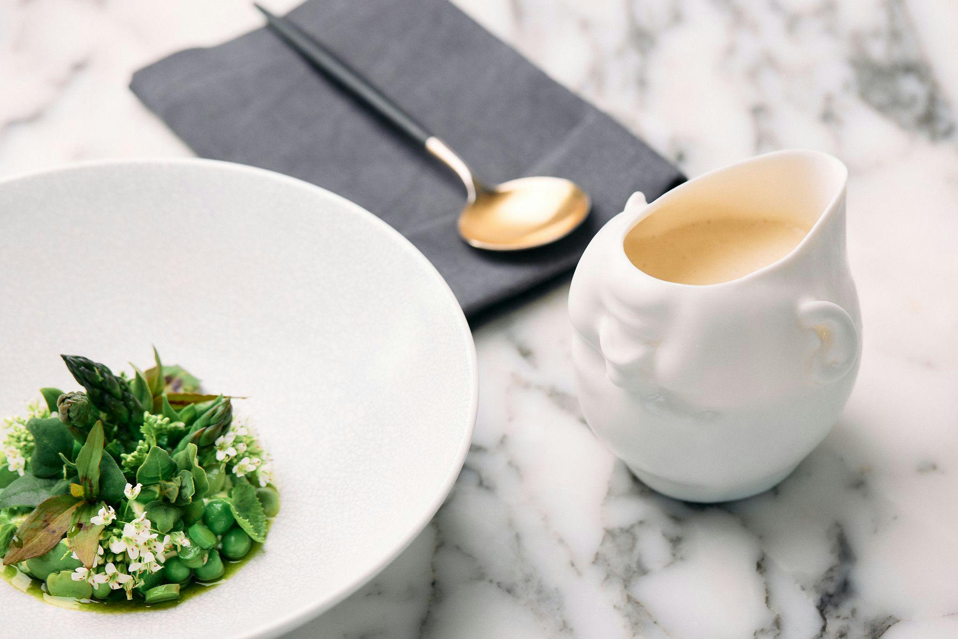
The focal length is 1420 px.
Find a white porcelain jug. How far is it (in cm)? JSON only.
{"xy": [722, 337], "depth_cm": 49.4}
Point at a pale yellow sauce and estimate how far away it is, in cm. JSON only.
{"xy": [712, 249], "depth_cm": 54.7}
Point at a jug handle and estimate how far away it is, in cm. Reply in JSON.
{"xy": [830, 339], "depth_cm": 50.3}
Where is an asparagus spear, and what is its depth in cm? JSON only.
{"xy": [106, 391], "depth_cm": 54.7}
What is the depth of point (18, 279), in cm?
64.0
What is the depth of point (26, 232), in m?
0.641
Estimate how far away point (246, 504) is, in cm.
55.3
